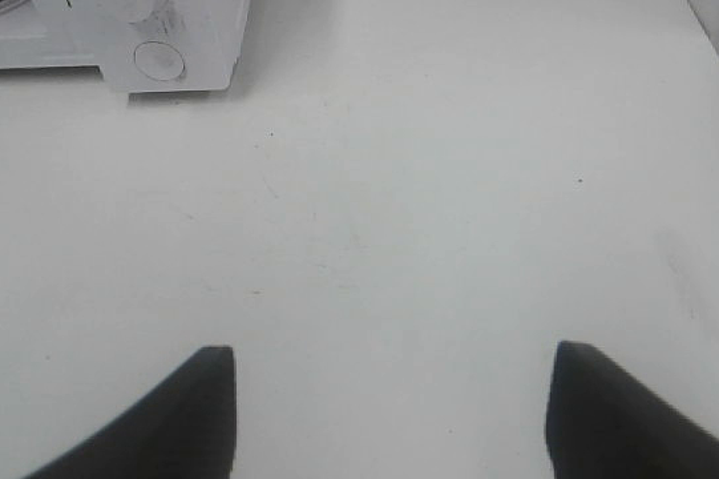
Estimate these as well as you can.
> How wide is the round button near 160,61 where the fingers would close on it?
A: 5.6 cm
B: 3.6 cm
B
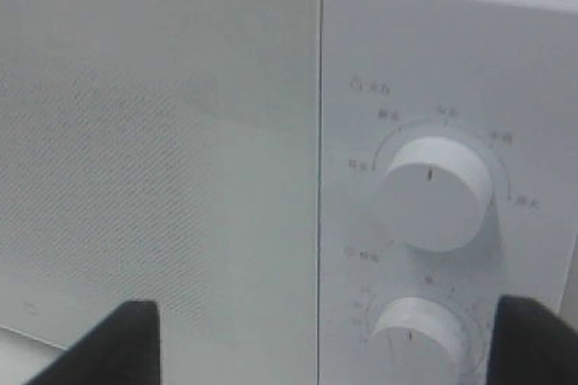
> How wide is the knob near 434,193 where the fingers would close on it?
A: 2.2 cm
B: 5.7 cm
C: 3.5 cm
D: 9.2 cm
C
